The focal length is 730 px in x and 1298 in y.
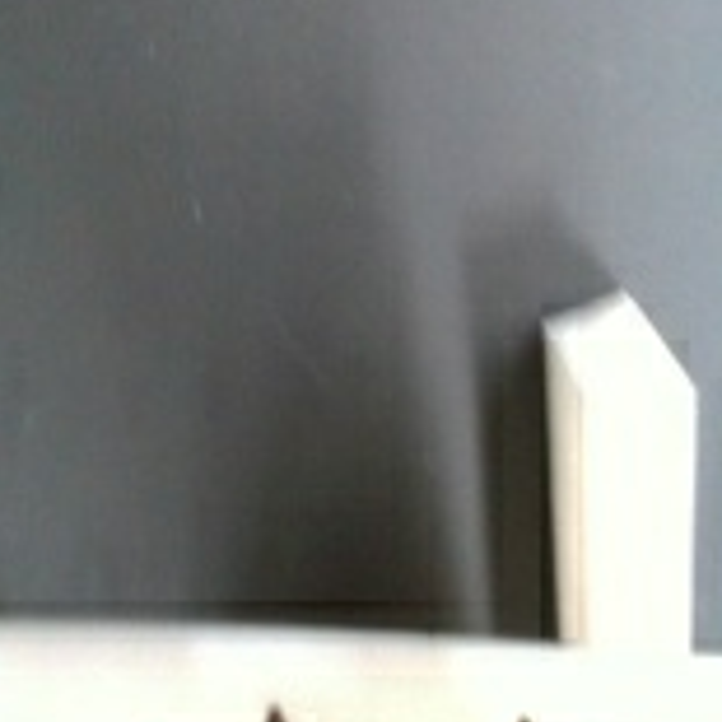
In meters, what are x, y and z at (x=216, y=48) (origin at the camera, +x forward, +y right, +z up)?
(0.161, -0.031, 0.038)

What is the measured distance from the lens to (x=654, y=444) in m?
0.158

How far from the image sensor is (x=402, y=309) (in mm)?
178

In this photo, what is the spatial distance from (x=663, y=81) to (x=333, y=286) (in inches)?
3.18

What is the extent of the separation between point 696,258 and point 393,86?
0.260 ft

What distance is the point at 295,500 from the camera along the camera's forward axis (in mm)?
188

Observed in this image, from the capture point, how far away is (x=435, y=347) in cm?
18.1

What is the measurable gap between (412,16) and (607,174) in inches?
2.03

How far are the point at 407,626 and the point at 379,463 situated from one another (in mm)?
30

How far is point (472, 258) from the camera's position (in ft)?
0.580

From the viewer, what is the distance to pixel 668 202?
17.8 cm

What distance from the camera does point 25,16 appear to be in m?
0.157

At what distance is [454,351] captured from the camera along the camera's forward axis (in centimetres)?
18.2

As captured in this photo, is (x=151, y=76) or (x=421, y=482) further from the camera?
(x=421, y=482)

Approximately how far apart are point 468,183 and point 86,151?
86 mm

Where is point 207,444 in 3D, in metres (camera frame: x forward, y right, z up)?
(0.182, -0.038, -0.012)

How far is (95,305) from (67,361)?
1.1 centimetres

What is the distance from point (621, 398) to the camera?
155 millimetres

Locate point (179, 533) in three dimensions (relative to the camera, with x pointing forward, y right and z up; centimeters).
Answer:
(18.8, -4.7, -2.5)
